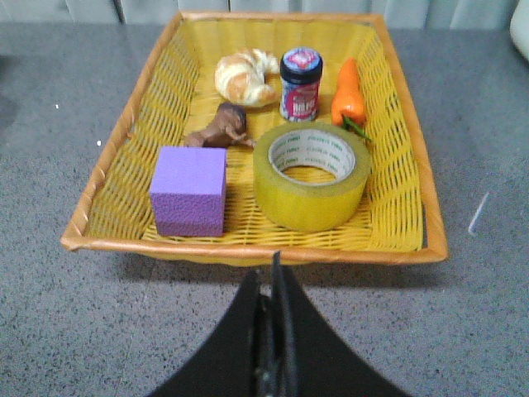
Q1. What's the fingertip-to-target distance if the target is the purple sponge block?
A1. About 23.1 centimetres

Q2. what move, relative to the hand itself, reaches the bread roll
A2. 3.1 centimetres to the left / 3.1 centimetres up / 41.7 centimetres forward

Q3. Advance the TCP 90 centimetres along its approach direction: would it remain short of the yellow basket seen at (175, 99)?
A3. No

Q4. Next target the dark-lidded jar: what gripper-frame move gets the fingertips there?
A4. 3.9 centimetres to the right / 4.3 centimetres up / 37.4 centimetres forward

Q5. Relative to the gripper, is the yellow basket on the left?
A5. Yes

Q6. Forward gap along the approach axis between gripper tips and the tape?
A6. About 23.0 centimetres

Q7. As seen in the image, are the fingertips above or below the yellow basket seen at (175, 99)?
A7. Below

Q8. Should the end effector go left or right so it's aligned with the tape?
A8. Right

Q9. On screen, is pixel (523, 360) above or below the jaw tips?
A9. Below

